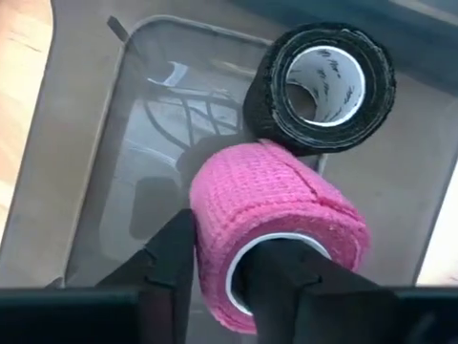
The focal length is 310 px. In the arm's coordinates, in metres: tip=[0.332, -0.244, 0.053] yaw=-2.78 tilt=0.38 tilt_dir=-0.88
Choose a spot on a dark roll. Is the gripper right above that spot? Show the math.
Dark roll: pixel (324, 86)
Where the gripper would land: (218, 223)
Gap right in the image ≈ 0.046 m
Gap up in the image ≈ 0.055 m
Image right, in the arm's axes = (cos(yaw), sin(yaw)) = (cos(-2.78), sin(-2.78)) = (-0.935, -0.354)
Image up, in the arm's axes = (-sin(yaw), cos(yaw)) = (0.354, -0.935)
Move = gap right · image right + gap up · image up = 0.046 · (-0.935, -0.354) + 0.055 · (0.354, -0.935) = (-0.024, -0.068) m
Goal = tip + move = (0.332, -0.244) + (-0.024, -0.068) = (0.308, -0.312) m
Distance to move = √((-0.024)² + (-0.068)²) = 0.072 m
Lined up (within 0.02 m)? 0.072 ≥ 0.02, so no
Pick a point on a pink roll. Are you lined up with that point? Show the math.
Pink roll: pixel (275, 225)
Where the gripper would land: (218, 223)
Gap right in the image ≈ 0.016 m
Gap up in the image ≈ 0.005 m
Image right, in the arm's axes = (cos(yaw), sin(yaw)) = (cos(-2.78), sin(-2.78)) = (-0.935, -0.354)
Image up, in the arm's axes = (-sin(yaw), cos(yaw)) = (0.354, -0.935)
Move = gap right · image right + gap up · image up = 0.016 · (-0.935, -0.354) + 0.005 · (0.354, -0.935) = (-0.013, -0.010) m
Goal = tip + move = (0.332, -0.244) + (-0.013, -0.010) = (0.319, -0.254) m
Distance to move = √((-0.013)² + (-0.010)²) = 0.016 m
Lined up (within 0.02 m)? 0.016 < 0.02, so yes
